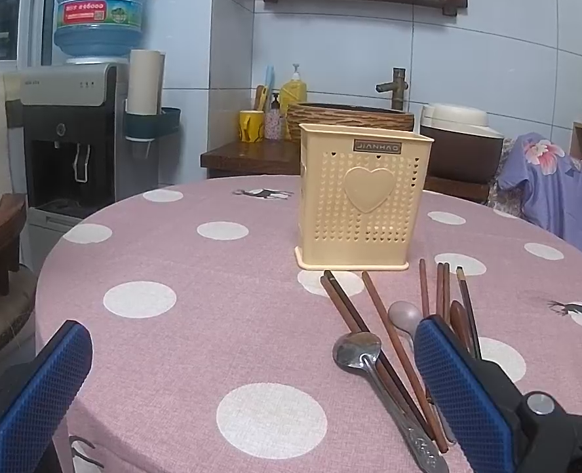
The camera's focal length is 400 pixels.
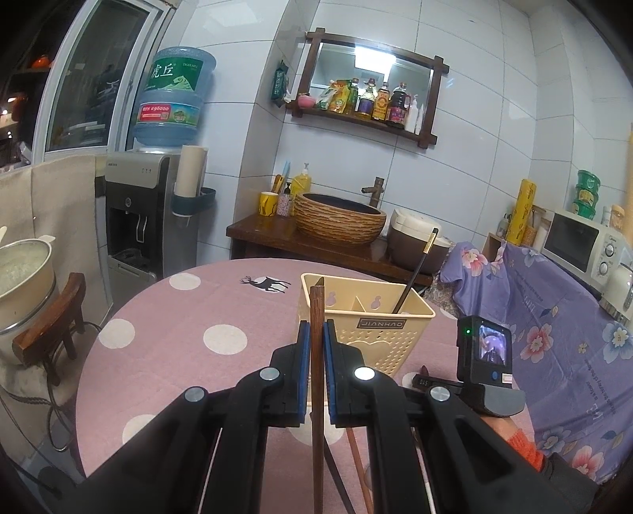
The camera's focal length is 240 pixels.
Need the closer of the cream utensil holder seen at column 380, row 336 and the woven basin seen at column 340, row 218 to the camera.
the cream utensil holder

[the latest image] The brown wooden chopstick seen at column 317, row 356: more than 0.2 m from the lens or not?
no

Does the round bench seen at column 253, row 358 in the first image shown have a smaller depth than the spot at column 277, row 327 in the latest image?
yes

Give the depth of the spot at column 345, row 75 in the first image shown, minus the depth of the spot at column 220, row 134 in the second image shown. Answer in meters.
0.58 m

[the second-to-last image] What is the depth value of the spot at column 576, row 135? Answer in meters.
about 1.23 m

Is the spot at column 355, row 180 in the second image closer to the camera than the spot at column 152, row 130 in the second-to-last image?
no

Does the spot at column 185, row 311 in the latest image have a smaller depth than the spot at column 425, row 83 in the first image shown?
yes

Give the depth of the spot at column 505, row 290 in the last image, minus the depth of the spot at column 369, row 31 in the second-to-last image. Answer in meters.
-0.49 m

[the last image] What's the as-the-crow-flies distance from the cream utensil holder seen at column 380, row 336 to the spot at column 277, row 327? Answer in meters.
about 0.22 m

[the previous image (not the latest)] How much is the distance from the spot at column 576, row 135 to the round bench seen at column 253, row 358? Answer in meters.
about 1.54 m

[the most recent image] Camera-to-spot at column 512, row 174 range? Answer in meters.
about 1.01 m

